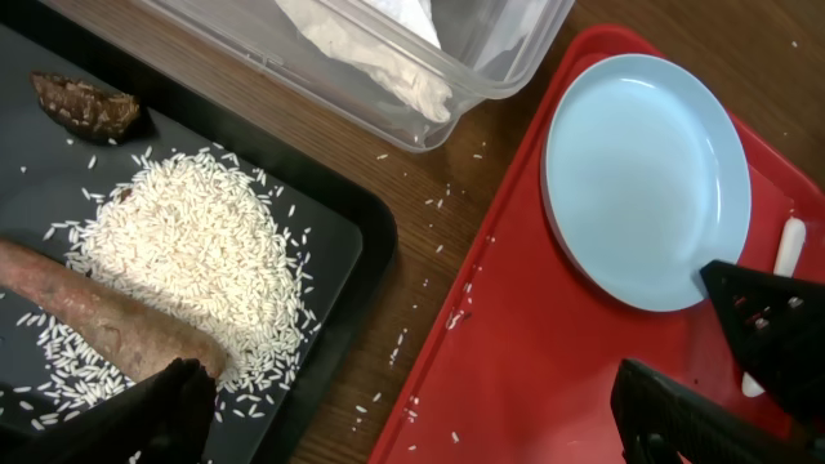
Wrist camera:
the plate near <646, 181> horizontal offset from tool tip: 0.177m to the right
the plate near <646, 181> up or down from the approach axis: down
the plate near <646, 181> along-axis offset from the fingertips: 0.230m
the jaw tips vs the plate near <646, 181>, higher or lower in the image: lower
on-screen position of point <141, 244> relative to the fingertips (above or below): above
